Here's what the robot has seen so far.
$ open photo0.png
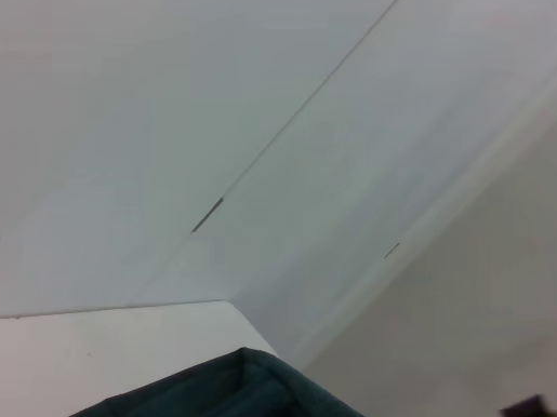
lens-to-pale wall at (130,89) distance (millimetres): 404
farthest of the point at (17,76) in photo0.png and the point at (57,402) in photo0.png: point at (57,402) in photo0.png
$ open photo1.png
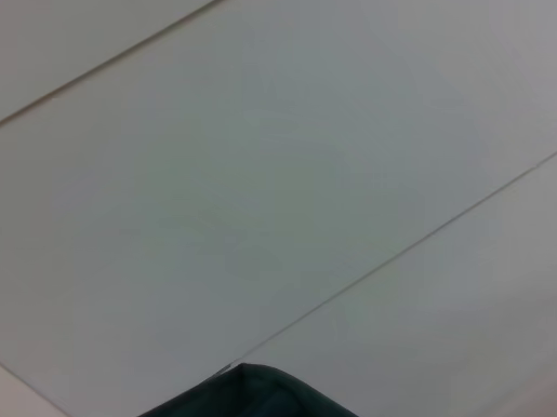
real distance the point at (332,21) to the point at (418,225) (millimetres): 304
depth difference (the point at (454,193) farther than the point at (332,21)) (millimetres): 236
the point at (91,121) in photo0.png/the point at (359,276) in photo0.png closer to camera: point at (91,121) in photo0.png
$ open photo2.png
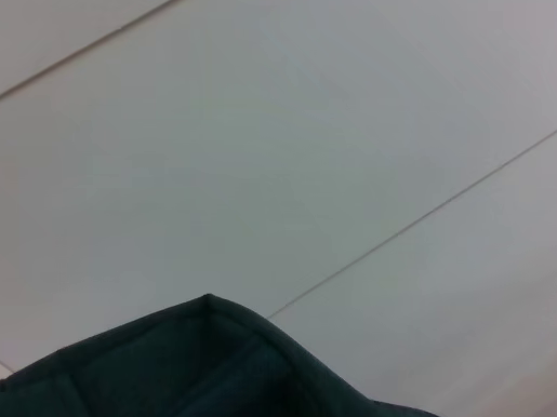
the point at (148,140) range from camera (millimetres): 461
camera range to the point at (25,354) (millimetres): 534
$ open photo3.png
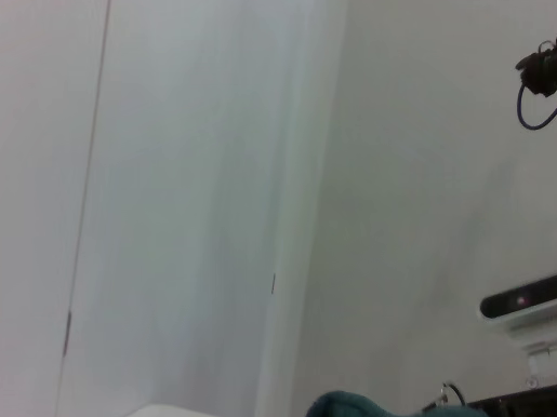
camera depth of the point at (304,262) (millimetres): 1704
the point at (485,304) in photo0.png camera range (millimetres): 1659
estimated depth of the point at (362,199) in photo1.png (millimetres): 623
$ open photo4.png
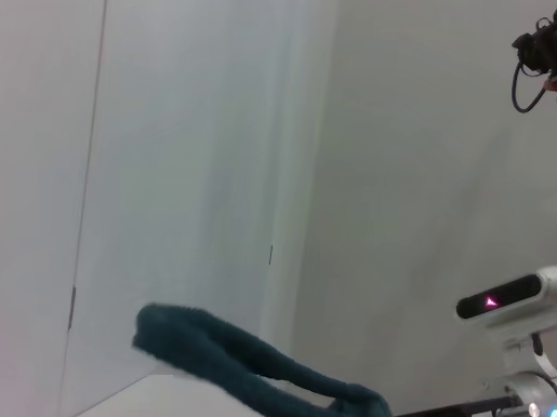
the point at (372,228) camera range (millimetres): 1795
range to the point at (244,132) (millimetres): 1132
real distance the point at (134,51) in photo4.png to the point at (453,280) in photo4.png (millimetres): 1251
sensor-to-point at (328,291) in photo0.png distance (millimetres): 1237
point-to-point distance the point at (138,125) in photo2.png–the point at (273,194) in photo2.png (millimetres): 161
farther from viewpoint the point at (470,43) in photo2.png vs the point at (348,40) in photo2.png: point at (470,43) in photo2.png
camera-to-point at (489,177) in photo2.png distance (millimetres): 756
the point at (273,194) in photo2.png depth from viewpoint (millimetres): 572
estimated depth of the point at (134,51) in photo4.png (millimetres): 727
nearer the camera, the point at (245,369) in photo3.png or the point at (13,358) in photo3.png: point at (13,358) in photo3.png
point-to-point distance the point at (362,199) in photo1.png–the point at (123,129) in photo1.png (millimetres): 266
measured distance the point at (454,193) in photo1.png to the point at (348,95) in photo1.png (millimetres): 235
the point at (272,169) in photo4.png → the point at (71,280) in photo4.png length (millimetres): 730
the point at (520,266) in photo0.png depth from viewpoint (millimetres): 1638
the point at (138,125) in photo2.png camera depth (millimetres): 447
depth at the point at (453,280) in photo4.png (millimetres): 1753
